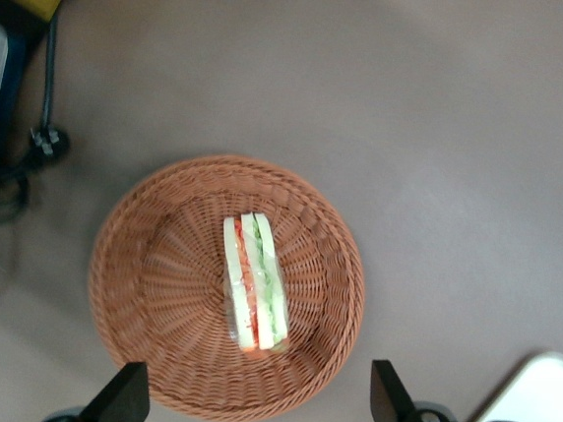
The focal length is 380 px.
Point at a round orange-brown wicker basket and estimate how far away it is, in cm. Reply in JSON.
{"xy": [158, 335], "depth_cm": 45.2}
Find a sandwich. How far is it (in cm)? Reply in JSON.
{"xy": [256, 285], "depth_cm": 36.3}
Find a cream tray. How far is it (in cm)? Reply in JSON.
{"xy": [556, 403], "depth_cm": 47.9}
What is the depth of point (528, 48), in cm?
42.6
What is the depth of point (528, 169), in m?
0.443
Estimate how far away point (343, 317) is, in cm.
41.8
